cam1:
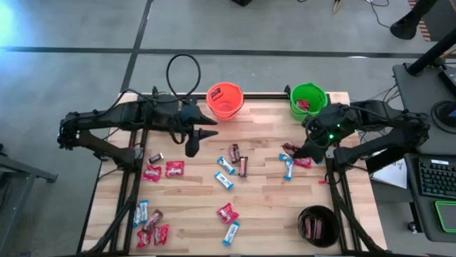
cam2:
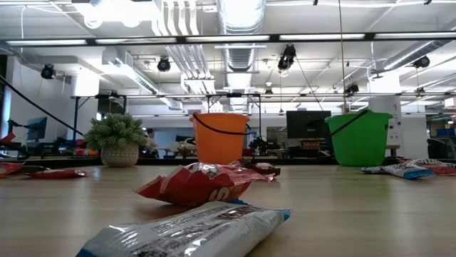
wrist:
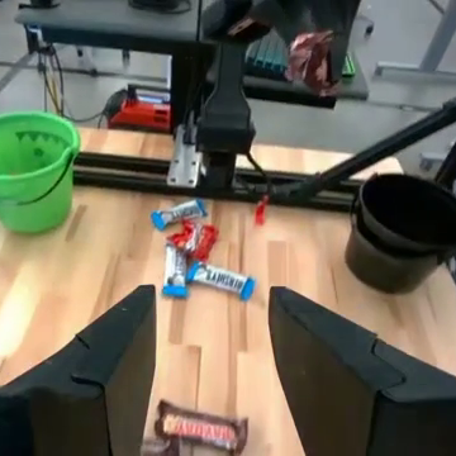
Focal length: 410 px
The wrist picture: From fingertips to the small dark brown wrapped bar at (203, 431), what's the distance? 35.9 cm.
